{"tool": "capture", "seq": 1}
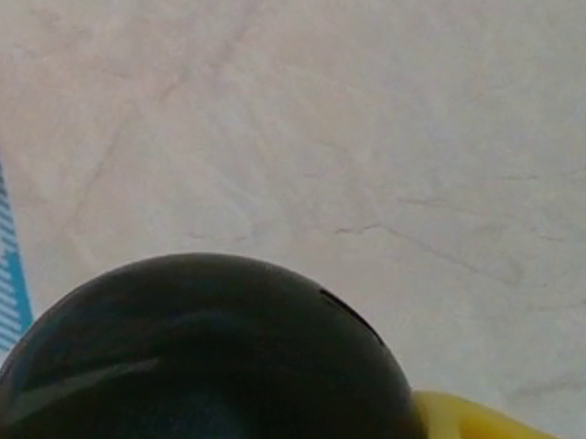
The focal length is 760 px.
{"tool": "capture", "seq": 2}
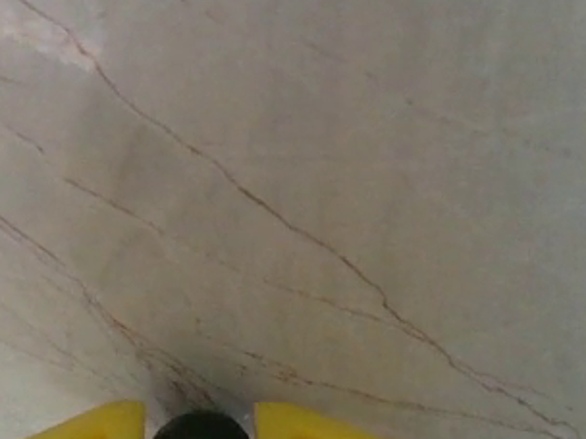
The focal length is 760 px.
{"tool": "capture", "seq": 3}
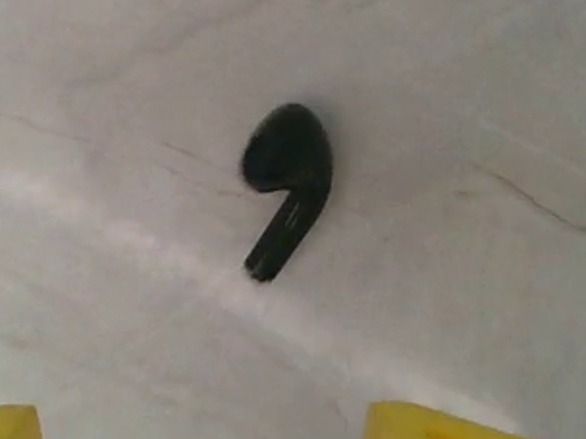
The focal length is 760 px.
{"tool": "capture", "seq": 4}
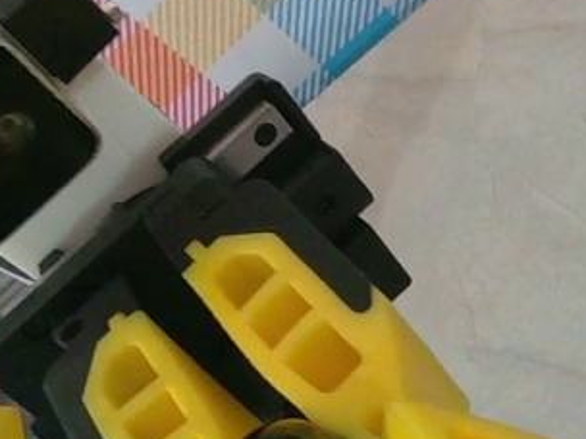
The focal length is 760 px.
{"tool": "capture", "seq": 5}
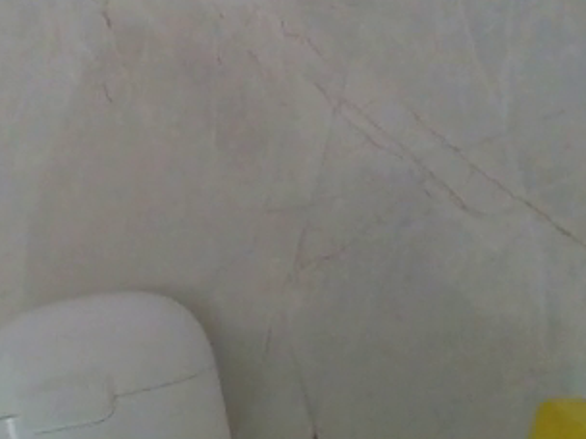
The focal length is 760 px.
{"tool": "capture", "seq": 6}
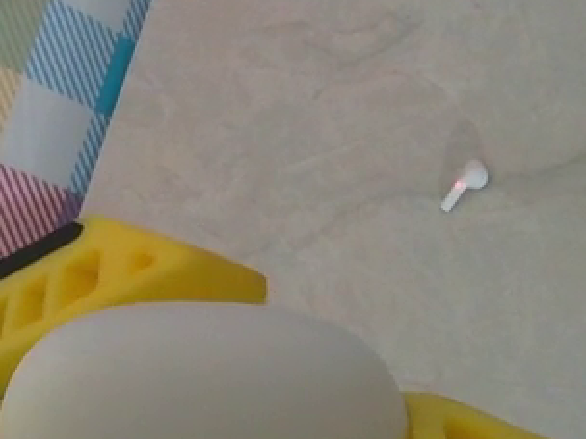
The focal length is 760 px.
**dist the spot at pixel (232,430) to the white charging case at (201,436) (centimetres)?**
about 0.3 centimeters

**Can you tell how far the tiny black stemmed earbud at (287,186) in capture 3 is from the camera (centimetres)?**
about 12.4 centimeters

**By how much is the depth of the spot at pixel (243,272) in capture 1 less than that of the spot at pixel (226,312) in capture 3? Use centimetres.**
5.6 centimeters

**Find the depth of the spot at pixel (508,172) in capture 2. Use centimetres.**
about 7.6 centimeters

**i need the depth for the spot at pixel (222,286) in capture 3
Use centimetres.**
about 14.1 centimeters

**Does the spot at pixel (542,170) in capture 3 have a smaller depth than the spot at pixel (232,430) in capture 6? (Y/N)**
N

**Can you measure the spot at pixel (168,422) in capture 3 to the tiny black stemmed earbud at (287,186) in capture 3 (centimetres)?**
about 6.0 centimeters

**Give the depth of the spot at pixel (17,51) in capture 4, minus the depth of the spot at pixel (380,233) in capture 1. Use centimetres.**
-21.6 centimeters

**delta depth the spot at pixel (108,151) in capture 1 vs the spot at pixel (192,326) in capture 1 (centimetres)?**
about 38.9 centimeters

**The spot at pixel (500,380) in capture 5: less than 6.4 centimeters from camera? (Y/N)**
N

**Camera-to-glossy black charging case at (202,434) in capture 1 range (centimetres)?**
about 7.7 centimeters

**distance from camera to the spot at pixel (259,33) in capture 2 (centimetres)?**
about 6.8 centimeters

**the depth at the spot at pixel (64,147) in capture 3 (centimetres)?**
about 14.0 centimeters

